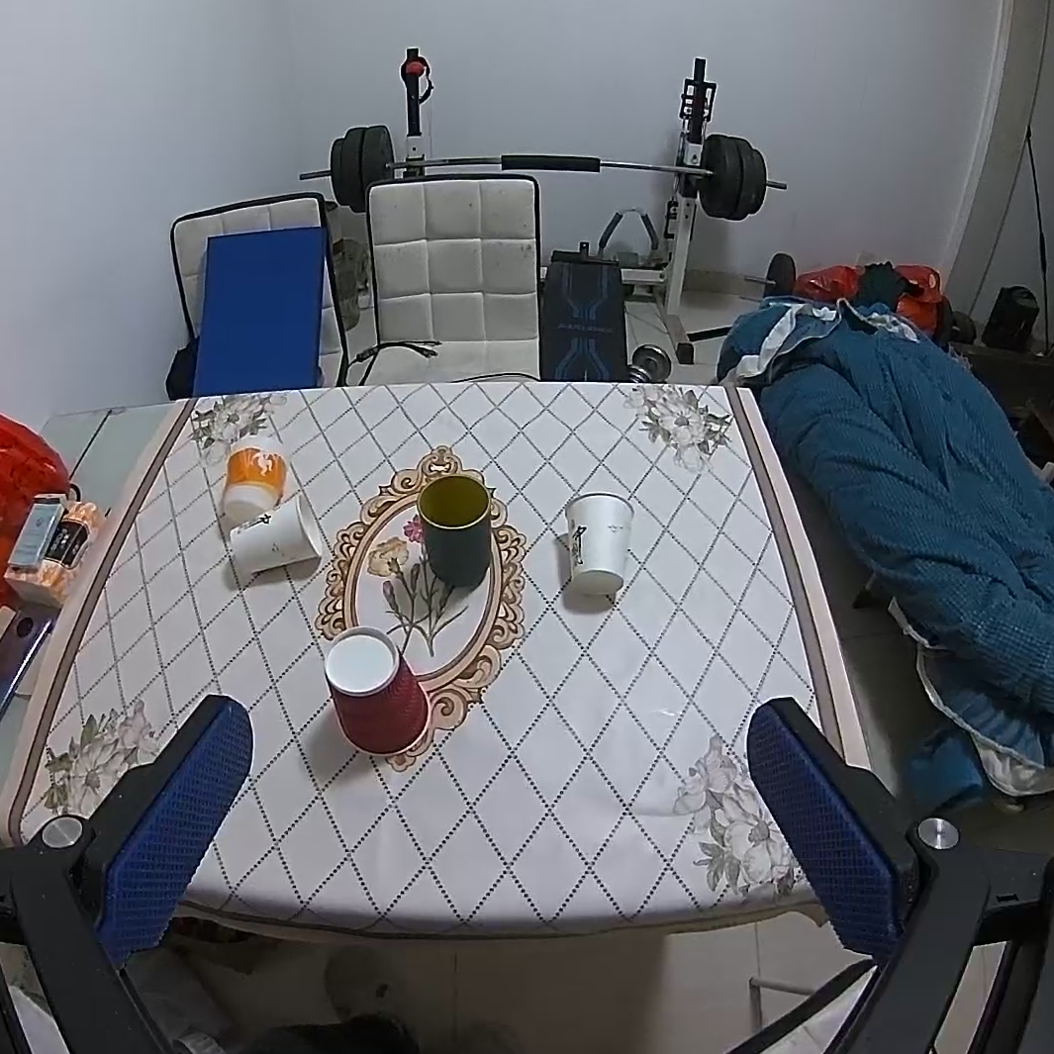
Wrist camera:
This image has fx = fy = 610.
Tell me how wide the white paper cup @ x=597, y=544 is. Use cm. A rough figure will do.

6

Tell which is farther away: the orange-and-white cup @ x=252, y=477 or the dark green cup @ x=455, y=531.

orange-and-white cup

What's the range from the camera to the white paper cup @ x=597, y=544? Use cm. A rough figure will do.

59

Ranking the red paper cup @ x=376, y=693 and the blue blanket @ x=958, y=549 by distance from the camera, which comes out farther?

blue blanket

